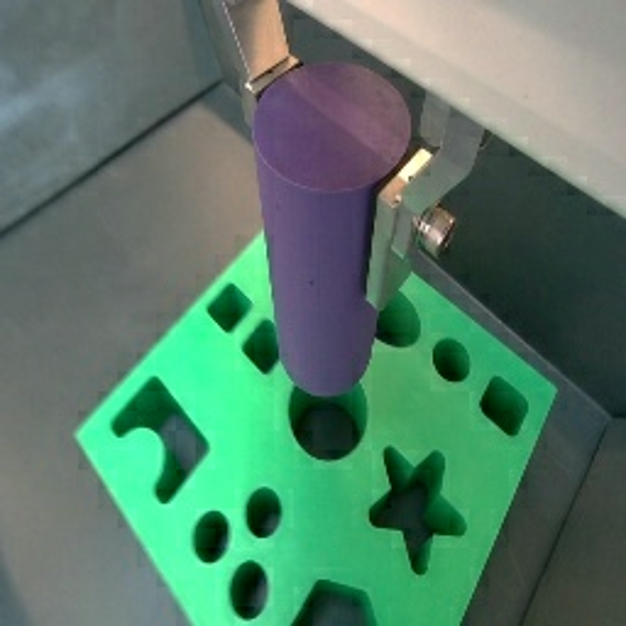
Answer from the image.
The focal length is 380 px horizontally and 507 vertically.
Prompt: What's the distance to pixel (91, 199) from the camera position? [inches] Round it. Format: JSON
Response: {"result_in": 16}

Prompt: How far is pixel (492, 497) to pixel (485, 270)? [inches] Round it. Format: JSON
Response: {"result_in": 6}

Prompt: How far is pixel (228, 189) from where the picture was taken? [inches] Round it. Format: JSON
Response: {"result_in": 16}

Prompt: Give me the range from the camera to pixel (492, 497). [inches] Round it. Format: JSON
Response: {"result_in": 9}

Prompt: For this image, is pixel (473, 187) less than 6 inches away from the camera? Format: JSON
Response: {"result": false}

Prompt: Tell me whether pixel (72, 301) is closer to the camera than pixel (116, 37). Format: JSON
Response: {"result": true}

